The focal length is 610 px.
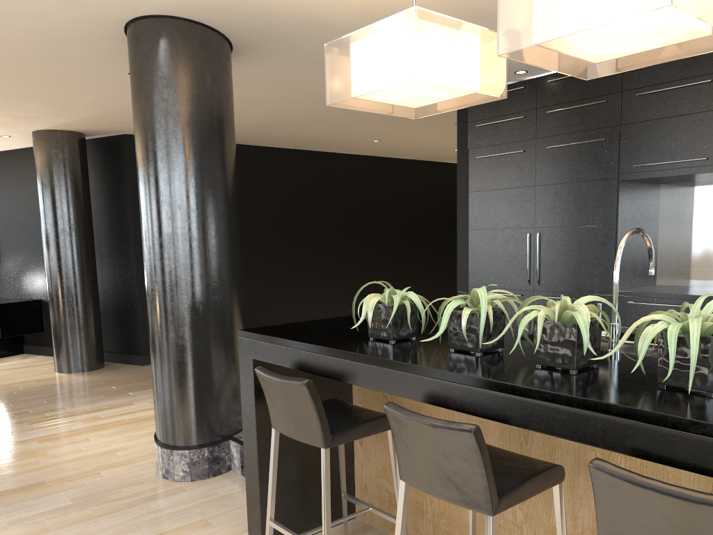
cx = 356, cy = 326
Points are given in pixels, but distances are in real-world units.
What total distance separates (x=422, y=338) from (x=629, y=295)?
2769mm

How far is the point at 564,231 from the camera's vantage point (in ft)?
16.2

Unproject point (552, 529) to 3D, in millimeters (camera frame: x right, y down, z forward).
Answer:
(745, 772, 2335)

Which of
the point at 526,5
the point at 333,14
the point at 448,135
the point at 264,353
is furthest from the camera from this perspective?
the point at 448,135

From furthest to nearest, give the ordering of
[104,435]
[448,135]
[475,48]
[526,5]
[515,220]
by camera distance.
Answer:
[448,135], [515,220], [104,435], [475,48], [526,5]

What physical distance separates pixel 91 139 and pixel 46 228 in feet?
4.14

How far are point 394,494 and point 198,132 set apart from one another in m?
2.35

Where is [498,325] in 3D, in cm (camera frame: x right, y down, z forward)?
(50, 0, 217)

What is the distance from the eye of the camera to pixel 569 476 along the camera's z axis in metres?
2.25

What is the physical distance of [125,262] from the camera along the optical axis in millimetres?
7397

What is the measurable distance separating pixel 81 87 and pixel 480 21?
3243mm

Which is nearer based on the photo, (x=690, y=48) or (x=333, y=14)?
(x=690, y=48)

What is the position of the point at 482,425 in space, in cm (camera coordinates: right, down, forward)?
(52, 41, 254)

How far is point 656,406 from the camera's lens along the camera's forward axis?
1445 mm

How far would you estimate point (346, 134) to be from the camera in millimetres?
7566

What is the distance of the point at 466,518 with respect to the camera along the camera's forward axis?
2.67m

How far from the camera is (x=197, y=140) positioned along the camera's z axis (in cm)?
362

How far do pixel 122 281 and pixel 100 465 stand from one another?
3805 millimetres

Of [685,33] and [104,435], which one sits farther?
[104,435]

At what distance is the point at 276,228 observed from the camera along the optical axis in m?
8.54

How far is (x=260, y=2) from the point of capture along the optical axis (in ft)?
10.8

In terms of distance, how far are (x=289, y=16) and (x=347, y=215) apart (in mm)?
5842

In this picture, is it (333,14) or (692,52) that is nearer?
(692,52)
